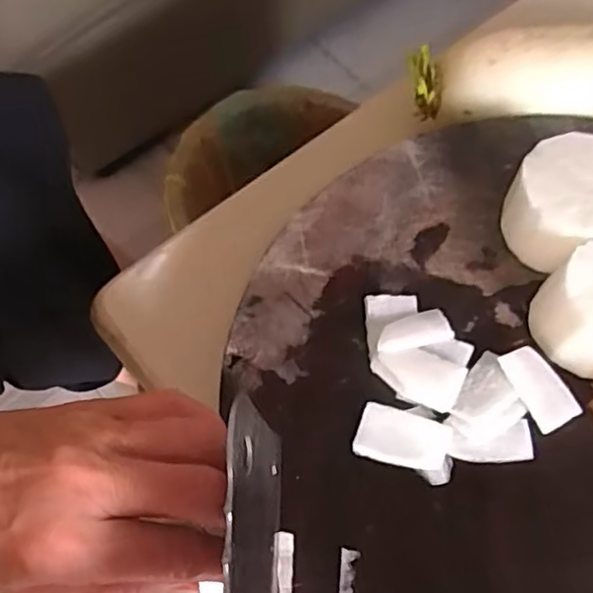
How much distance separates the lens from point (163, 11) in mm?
877

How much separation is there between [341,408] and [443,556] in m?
0.073

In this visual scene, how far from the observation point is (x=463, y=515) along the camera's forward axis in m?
0.252

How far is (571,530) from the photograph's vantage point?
0.250 metres

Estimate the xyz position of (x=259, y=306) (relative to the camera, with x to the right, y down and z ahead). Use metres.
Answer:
(-0.018, 0.008, 0.302)

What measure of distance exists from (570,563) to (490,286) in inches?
5.05

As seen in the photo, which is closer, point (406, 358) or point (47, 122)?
point (406, 358)

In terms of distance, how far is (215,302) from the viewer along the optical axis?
0.350 m

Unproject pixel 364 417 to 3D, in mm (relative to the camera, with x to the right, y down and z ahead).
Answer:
(28, 53, 269)

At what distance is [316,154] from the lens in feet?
1.301

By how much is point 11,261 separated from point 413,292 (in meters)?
0.206

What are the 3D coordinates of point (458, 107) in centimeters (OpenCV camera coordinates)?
(8.4, -9.3, 37.8)

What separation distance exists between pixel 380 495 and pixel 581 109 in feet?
0.770

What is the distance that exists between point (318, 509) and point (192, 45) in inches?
31.79

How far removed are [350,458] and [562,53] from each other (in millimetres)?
239

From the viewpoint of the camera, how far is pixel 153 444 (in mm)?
216

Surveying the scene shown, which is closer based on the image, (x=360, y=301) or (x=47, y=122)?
(x=360, y=301)

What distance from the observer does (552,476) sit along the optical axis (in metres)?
0.261

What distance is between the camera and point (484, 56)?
0.367m

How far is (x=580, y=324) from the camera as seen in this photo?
0.270 meters
